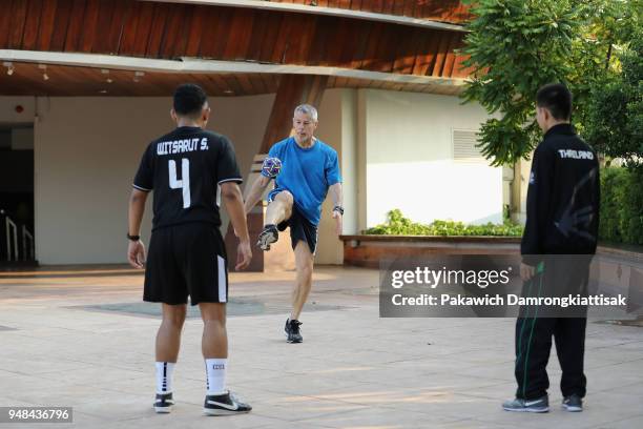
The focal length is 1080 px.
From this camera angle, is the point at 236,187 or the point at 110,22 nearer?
the point at 236,187

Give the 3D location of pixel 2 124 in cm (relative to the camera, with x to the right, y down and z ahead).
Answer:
(-694, -196, 2361)

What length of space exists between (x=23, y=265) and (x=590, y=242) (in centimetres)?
1826

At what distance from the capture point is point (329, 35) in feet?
61.8

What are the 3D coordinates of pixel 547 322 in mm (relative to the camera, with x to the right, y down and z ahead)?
(1322, 629, 6332)

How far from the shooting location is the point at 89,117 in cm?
2342

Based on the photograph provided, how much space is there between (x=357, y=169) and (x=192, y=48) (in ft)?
16.4

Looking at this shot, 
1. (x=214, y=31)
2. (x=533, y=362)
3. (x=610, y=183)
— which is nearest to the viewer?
(x=533, y=362)

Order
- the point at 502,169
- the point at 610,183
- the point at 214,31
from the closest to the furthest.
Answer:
the point at 610,183
the point at 214,31
the point at 502,169

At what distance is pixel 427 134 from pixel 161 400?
16.6 metres

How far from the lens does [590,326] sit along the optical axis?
10.9 meters

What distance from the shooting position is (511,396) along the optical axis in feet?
22.6

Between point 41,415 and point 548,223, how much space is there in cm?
315

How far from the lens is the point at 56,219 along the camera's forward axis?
23438 mm

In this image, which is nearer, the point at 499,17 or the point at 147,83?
the point at 499,17

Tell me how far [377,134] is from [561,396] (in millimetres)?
14932

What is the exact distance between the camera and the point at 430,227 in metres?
21.7

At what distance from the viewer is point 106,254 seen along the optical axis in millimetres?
23750

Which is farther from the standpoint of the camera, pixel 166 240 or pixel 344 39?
pixel 344 39

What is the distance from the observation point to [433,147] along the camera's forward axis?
22.6m

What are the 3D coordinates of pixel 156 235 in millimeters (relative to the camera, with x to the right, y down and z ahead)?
(-992, 123, 6500)

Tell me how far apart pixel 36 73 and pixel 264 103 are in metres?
5.09

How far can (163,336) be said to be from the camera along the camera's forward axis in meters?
6.51
